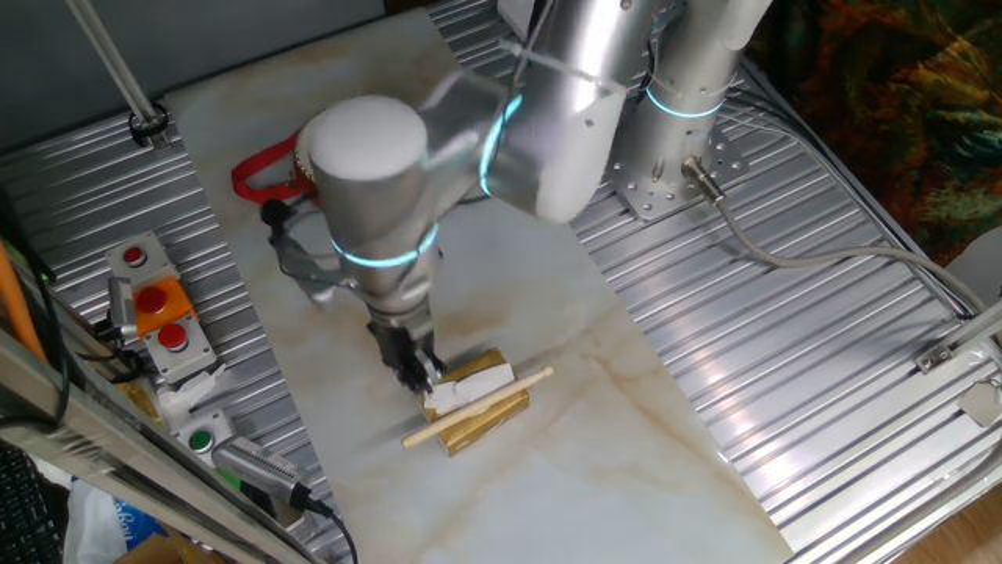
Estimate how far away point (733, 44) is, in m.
0.96
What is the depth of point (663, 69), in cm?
103.6
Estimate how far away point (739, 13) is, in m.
0.89
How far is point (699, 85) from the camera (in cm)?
102.6
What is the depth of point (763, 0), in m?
0.91
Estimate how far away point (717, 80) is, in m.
1.02
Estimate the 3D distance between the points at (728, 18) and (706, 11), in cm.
3.0
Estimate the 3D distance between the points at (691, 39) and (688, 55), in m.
0.02
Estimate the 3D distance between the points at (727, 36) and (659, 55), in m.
0.11
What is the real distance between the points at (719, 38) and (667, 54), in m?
0.09
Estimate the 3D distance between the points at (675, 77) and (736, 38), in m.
0.10
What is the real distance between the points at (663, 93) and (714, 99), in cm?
7.7
